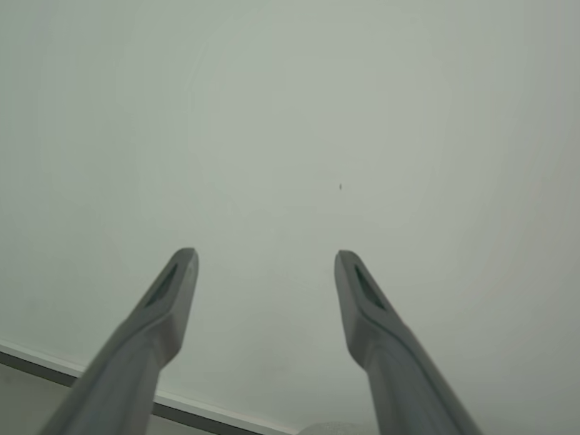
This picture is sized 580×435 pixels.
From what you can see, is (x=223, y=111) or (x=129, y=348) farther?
(x=223, y=111)

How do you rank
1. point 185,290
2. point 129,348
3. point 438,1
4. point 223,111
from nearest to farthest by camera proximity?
point 129,348
point 185,290
point 438,1
point 223,111

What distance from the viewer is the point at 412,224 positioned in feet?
1.86

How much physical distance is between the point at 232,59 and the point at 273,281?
37.6 cm

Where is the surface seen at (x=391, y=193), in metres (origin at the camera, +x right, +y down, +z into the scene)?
(0.159, -0.037, 0.560)

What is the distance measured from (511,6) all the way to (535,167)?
8.64 inches

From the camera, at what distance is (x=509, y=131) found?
1.683 ft

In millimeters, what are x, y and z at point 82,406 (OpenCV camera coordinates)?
(-36, 33, 56)

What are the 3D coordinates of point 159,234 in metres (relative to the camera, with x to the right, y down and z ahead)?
(-0.245, 0.032, 0.640)

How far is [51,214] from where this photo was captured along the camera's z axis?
66.4 centimetres

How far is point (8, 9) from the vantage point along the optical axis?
583 mm

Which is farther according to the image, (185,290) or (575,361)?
(575,361)

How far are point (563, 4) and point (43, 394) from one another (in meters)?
1.18

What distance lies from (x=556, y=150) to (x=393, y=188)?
22.8 cm

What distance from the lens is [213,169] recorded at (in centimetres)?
59.6

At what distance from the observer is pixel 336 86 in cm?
53.6

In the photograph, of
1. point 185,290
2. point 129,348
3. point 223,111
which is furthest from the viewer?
point 223,111

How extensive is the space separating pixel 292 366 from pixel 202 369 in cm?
19.3

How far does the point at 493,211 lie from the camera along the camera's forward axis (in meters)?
0.54

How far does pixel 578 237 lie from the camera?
0.53 metres

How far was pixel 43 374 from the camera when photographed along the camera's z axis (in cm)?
76.2

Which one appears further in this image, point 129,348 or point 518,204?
point 518,204

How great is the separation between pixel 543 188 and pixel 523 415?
417 mm
